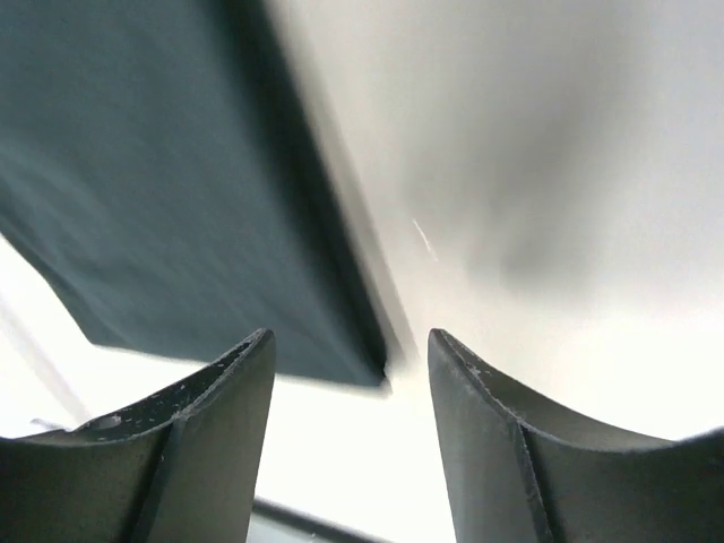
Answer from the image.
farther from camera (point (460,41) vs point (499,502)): Point (460,41).
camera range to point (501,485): 7.5 cm.
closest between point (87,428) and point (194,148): Point (87,428).
